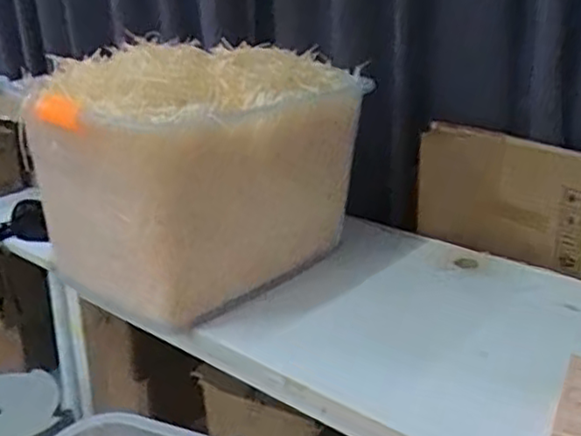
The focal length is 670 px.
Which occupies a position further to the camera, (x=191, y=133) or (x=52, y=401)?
(x=52, y=401)

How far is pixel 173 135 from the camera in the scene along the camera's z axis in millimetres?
1166

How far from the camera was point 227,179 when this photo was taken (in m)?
1.30

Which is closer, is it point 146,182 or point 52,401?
point 146,182

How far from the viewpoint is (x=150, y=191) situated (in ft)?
4.00

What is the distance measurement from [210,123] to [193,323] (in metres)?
0.39

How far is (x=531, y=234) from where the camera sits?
64.60 inches

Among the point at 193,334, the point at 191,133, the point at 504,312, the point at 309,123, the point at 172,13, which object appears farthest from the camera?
the point at 172,13

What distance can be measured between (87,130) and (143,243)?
23.6cm

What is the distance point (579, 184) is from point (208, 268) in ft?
2.81

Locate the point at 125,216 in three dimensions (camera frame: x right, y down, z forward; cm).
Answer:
(-30.8, -0.2, 126.3)

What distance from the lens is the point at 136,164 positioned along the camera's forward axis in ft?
3.99

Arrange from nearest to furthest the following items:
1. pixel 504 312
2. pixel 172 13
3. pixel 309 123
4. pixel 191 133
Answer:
1. pixel 191 133
2. pixel 309 123
3. pixel 504 312
4. pixel 172 13

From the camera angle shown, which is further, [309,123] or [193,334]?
[309,123]

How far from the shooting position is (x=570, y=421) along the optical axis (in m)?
0.90

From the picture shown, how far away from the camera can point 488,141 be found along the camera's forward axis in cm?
163.6

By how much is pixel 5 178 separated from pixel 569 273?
1.71m

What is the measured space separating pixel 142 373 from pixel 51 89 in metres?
1.16

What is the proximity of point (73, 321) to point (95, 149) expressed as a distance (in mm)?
620

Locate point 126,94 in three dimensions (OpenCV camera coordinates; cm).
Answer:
(-30.5, -22.9, 125.9)

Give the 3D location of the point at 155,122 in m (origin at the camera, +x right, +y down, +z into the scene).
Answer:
(-0.235, -0.167, 1.175)

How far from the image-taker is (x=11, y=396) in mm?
1569

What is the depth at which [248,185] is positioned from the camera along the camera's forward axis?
4.476ft
